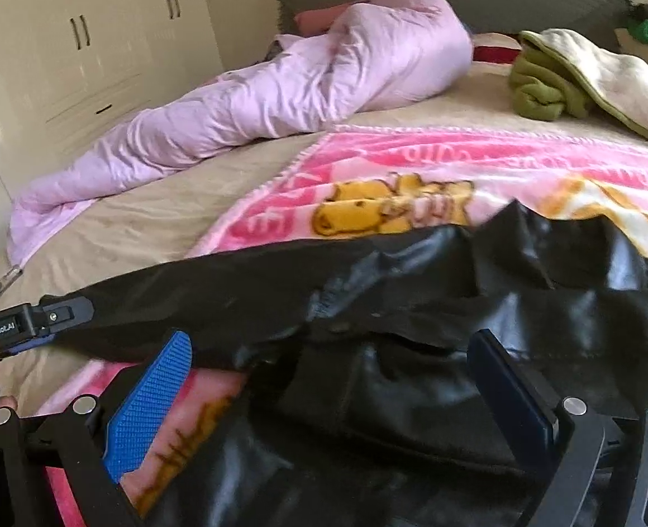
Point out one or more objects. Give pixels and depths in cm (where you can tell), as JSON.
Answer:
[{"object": "pink cartoon blanket", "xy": [387, 167], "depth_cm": 51.1}, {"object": "lilac duvet", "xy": [275, 89], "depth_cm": 69.8}, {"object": "sleeve", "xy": [198, 300], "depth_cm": 32.7}, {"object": "cream wardrobe", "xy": [53, 10]}]

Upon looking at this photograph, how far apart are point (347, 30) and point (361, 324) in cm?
86.1

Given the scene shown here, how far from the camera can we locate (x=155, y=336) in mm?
303

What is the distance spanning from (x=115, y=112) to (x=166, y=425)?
7.013 ft

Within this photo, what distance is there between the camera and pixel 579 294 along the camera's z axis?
227mm

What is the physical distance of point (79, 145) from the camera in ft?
4.971

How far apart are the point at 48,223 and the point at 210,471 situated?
31.19 inches

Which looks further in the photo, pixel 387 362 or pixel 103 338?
pixel 103 338

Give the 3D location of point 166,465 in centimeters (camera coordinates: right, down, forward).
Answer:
(-12.1, 15.9, 21.2)

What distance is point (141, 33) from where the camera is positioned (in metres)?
1.651

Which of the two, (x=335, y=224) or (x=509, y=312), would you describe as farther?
(x=335, y=224)

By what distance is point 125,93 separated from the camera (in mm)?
1712

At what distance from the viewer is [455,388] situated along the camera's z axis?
20.4 centimetres

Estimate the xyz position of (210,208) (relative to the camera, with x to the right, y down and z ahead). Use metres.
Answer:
(-0.196, -0.094, 0.566)

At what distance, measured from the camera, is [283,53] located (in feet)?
2.592

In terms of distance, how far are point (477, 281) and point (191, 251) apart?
355mm

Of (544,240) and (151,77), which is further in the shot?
(151,77)

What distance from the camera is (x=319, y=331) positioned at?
0.832 ft
